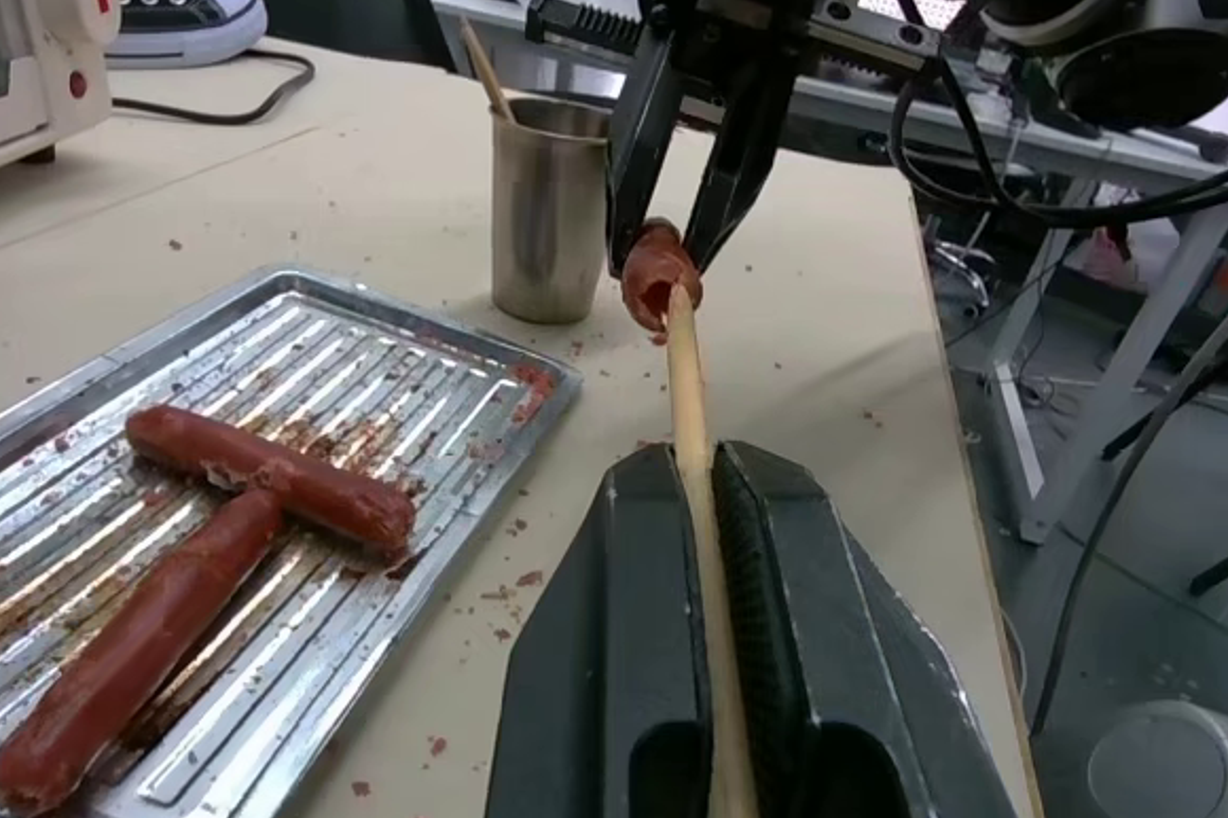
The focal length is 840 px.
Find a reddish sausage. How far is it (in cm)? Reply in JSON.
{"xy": [102, 687], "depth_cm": 17.6}
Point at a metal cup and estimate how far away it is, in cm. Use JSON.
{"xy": [549, 153], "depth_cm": 34.4}
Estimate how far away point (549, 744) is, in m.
0.060
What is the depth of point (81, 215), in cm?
41.9
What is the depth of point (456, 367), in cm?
33.6
